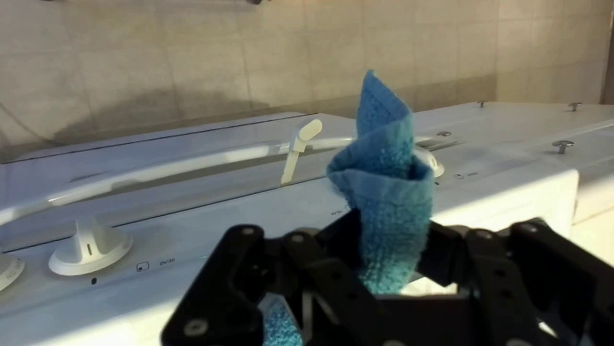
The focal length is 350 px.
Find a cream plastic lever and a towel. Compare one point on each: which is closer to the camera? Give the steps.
Cream plastic lever: pixel (308, 130), depth ~ 37.7 cm
Towel: pixel (382, 179), depth ~ 13.5 cm
Depths: 13.5 < 37.7
Closer: towel
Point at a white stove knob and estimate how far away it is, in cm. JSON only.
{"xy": [99, 245], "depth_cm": 26.8}
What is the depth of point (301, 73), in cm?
122.0
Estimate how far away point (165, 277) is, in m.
0.265
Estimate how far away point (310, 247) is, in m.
0.118
